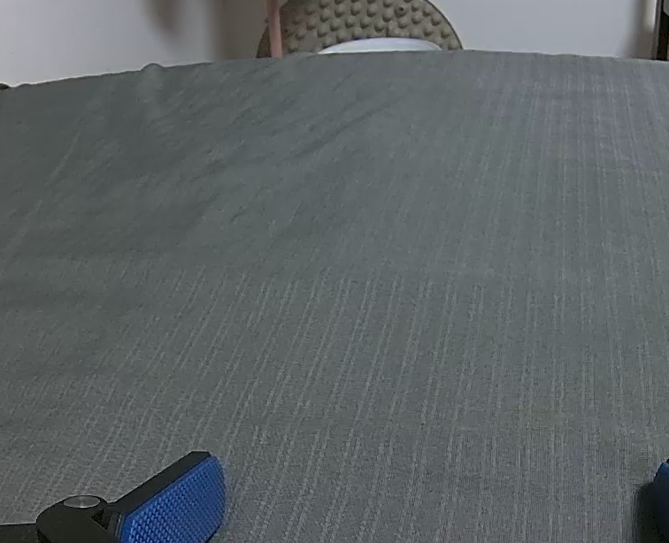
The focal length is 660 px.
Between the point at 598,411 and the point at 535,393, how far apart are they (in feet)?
0.056

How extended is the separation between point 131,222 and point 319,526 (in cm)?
17.1

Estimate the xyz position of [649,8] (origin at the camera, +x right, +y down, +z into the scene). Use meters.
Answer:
(0.713, -0.633, 1.358)

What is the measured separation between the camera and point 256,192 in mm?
275

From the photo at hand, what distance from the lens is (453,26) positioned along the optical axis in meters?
1.501

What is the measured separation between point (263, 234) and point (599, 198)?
0.418 ft

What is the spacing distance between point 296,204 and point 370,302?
0.239 feet

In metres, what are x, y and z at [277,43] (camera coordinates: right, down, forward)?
(-0.134, -0.490, 1.390)

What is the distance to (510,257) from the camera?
215 mm

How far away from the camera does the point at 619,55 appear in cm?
143.5

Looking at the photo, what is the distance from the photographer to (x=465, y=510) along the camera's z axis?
136 millimetres

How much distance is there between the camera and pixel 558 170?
0.263m

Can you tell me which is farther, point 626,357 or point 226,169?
point 226,169

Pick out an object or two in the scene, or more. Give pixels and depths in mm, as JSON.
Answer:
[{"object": "grey bed sheet", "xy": [441, 267], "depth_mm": 214}]

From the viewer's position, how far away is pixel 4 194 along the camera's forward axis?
1.033ft

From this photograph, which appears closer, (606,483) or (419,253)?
(606,483)

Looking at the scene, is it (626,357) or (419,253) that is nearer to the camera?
(626,357)

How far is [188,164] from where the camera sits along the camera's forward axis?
0.309m
